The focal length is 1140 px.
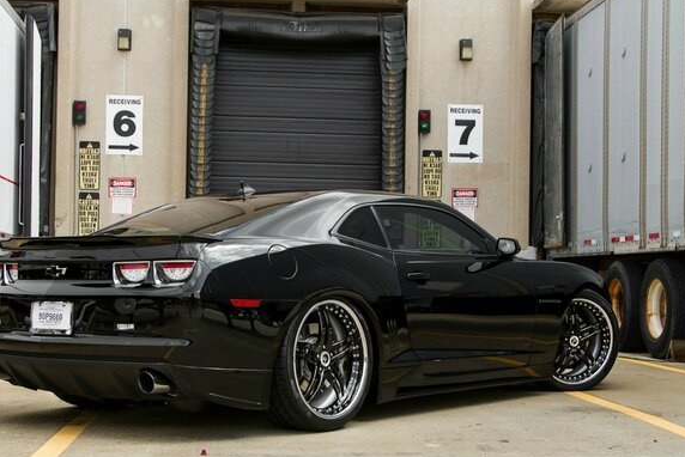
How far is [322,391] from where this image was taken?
6.11 metres

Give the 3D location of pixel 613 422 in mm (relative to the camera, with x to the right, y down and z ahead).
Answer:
(1533, 1100, 6458)

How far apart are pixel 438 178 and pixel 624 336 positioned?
492 cm

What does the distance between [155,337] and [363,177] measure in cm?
1158

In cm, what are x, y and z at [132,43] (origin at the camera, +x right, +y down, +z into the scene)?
(-308, -271, 1672)

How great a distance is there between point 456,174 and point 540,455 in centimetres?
1159

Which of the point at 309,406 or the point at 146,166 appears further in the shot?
the point at 146,166

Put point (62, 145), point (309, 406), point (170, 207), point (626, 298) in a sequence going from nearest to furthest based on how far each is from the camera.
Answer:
point (309, 406) → point (170, 207) → point (626, 298) → point (62, 145)

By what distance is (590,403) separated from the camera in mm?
7306

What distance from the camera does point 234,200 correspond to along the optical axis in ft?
22.7

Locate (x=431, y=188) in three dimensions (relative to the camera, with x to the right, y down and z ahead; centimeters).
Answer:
(131, -59, 1672)

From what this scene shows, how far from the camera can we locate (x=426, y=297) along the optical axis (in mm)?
6680

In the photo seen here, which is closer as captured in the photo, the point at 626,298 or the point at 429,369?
the point at 429,369

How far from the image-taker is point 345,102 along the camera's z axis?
1699cm

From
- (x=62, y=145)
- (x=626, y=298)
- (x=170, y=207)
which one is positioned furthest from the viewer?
(x=62, y=145)

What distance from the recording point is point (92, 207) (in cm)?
1622

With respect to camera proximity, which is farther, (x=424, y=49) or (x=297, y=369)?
(x=424, y=49)

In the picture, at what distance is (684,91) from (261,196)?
552 cm

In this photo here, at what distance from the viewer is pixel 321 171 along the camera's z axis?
16830mm

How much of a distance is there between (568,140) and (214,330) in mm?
10445

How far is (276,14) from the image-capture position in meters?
16.5

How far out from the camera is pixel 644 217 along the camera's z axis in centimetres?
1182

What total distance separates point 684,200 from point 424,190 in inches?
249
